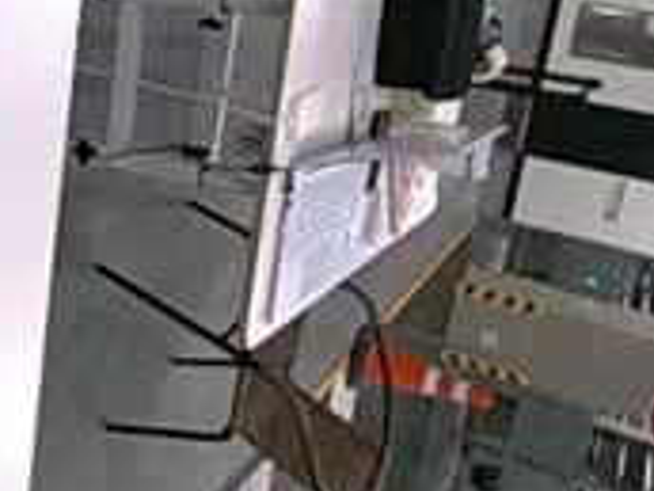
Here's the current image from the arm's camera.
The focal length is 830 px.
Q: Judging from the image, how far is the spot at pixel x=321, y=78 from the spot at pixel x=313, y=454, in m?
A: Roughly 1.067 m
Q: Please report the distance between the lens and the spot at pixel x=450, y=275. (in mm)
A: Roughly 8204 mm
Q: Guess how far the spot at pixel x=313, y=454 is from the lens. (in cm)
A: Roughly 196.5 cm
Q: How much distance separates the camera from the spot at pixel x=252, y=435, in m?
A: Roughly 2.200 m
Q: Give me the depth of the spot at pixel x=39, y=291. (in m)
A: Roughly 0.567 m
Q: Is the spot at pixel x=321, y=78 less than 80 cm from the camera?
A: No
